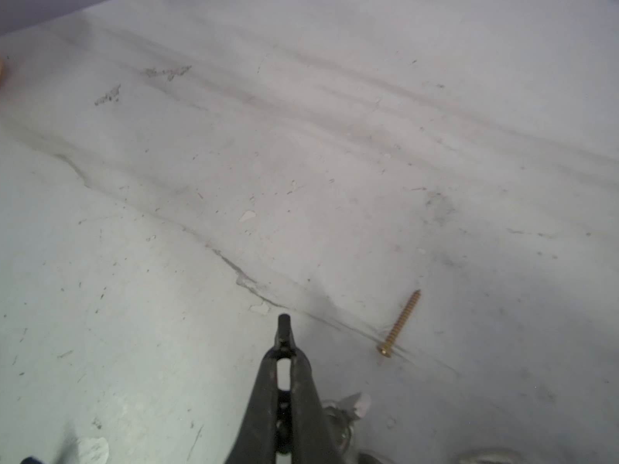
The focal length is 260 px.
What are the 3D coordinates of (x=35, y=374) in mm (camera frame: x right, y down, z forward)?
(-138, 67, 119)

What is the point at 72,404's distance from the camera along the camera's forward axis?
0.115 meters

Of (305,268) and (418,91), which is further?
(418,91)

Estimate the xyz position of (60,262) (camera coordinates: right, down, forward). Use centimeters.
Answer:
(-15.2, 1.8, 14.4)

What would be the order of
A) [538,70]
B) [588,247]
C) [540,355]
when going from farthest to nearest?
[538,70] → [588,247] → [540,355]

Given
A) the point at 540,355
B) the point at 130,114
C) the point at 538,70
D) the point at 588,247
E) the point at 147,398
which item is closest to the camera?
the point at 147,398

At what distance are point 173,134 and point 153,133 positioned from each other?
0.017m

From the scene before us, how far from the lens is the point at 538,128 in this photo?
0.684ft

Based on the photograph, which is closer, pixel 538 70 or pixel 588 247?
pixel 588 247

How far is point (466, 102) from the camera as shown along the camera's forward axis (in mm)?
219

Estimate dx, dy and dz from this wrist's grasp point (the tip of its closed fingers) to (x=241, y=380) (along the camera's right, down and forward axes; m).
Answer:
(-0.022, 0.020, 0.031)

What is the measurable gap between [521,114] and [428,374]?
19.6 cm

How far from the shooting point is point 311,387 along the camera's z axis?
0.080 m

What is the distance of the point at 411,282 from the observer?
0.500 ft

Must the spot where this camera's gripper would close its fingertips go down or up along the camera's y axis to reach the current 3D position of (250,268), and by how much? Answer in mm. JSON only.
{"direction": "up", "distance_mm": 28}

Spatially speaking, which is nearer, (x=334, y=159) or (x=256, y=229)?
(x=256, y=229)

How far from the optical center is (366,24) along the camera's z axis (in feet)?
0.872

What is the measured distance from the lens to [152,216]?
161 mm

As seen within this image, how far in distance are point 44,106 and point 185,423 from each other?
269mm

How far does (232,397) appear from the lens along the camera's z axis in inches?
4.83

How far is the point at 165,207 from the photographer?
0.164 meters

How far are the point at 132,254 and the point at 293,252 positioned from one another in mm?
98

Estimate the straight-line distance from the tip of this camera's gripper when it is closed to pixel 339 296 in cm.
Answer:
6.0

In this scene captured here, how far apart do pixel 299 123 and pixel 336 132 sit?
0.029 meters

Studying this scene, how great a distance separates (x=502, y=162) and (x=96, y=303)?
10.59 inches

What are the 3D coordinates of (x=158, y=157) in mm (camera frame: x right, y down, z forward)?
(-113, -52, 182)

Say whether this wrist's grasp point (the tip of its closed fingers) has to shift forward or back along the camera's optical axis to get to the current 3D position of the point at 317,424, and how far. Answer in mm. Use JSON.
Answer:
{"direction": "back", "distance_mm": 28}
